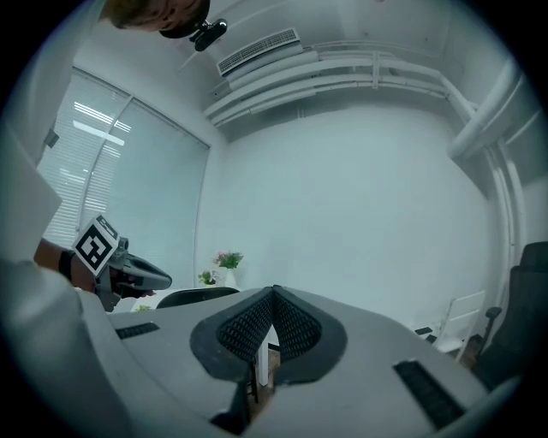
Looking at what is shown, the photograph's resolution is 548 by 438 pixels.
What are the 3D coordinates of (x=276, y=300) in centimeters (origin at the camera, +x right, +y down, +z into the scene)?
(0.2, 6.4, 9.6)

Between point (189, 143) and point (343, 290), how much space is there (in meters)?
2.128

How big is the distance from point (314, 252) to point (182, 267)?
51.62 inches

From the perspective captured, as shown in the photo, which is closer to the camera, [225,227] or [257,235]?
[257,235]

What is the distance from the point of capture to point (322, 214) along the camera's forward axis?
1076 mm

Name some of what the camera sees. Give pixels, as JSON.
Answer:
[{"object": "window blinds", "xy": [93, 162]}]

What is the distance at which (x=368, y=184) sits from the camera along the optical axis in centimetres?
93.4

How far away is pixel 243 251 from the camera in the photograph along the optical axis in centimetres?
136.0

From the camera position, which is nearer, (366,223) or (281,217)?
(366,223)

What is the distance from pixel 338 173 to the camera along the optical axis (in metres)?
1.052

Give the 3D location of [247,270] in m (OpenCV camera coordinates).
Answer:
(-0.279, 0.514, 1.312)

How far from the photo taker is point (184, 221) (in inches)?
46.92

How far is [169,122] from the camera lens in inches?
36.39

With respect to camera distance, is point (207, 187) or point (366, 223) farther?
point (207, 187)

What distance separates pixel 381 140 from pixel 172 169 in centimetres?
205.8

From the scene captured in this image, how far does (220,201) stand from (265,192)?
2.184 feet

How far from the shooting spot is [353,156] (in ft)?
3.308

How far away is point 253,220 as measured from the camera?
1.351 metres
